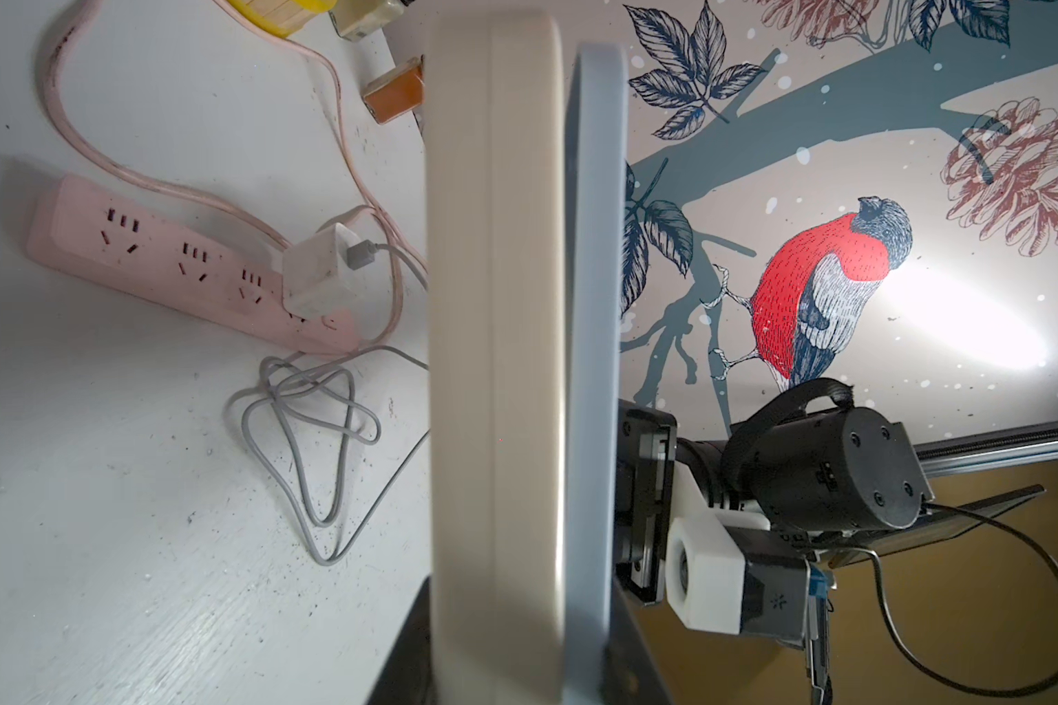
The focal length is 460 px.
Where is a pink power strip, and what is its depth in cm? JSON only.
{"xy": [97, 235], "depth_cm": 25.3}
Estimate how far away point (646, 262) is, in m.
0.811
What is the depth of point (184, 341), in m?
0.311
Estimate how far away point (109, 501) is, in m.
0.251
